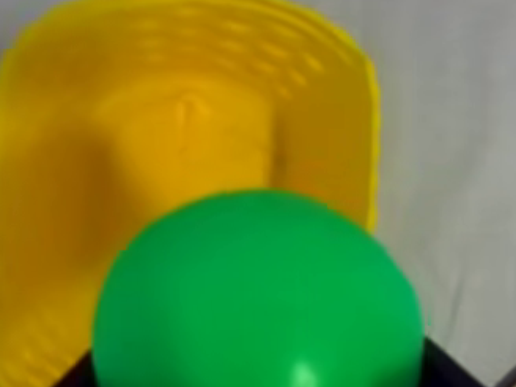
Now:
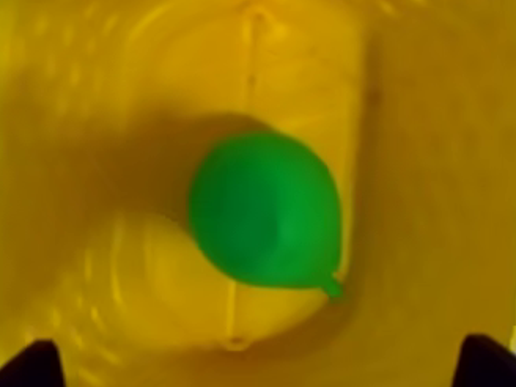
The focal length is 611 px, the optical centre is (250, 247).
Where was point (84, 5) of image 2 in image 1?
[57, 93]
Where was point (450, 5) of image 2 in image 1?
[320, 84]
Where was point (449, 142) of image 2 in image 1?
[326, 188]
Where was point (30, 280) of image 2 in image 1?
[13, 284]
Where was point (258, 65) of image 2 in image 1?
[190, 140]
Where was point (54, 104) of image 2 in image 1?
[35, 162]
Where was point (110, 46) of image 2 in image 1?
[79, 125]
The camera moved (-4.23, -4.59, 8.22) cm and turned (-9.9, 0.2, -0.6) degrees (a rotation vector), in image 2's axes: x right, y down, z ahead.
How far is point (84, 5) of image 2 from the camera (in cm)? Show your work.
In image 1: (57, 93)
Lens distortion: too large to triangulate
Depth ~ 21.7 cm
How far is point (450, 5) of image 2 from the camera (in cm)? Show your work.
In image 1: (320, 84)
Lens distortion: too large to triangulate
Depth ~ 22.3 cm
